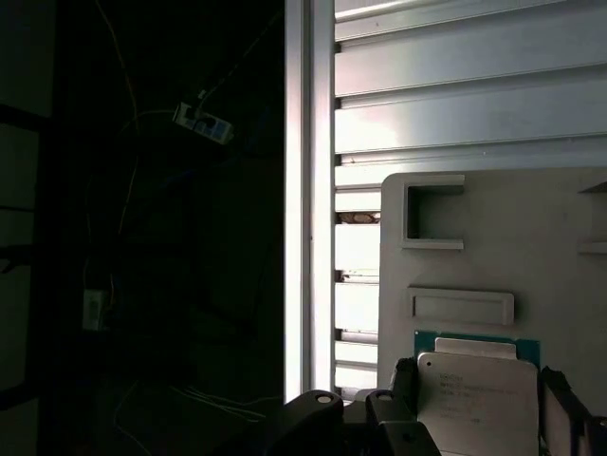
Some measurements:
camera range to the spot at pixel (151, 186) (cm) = 144.8
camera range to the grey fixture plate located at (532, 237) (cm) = 19.7
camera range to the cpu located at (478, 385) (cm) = 15.5
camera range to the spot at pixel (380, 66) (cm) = 23.7
